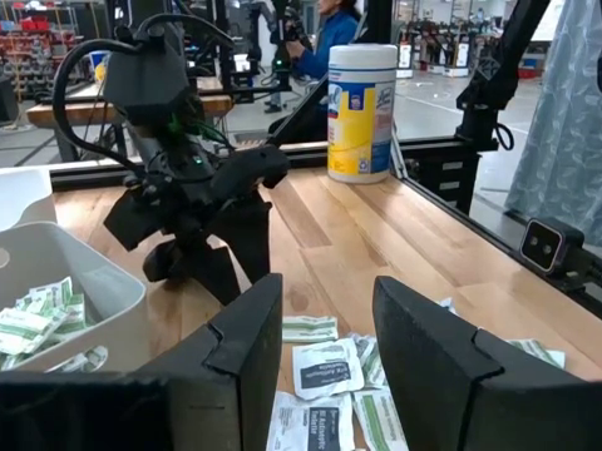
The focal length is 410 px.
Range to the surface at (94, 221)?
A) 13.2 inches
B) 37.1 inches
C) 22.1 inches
C)

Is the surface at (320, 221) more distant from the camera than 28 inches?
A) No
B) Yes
A)

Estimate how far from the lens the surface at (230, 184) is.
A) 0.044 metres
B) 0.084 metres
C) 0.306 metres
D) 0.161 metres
C)

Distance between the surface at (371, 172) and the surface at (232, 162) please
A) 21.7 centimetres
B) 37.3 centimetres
B)

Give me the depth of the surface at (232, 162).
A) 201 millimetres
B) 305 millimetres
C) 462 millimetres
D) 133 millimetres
B)

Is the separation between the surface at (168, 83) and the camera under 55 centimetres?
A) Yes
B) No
A)

